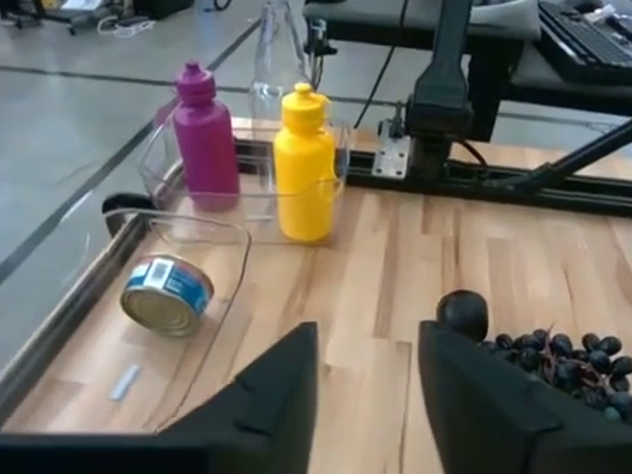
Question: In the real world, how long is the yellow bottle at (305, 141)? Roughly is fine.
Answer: 19 centimetres

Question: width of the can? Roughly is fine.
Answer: 8 centimetres

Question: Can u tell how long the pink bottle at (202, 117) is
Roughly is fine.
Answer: 19 centimetres

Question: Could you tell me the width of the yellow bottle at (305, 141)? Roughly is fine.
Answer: 7 centimetres

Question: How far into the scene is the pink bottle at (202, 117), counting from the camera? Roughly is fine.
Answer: 56 centimetres

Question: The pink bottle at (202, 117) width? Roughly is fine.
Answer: 7 centimetres

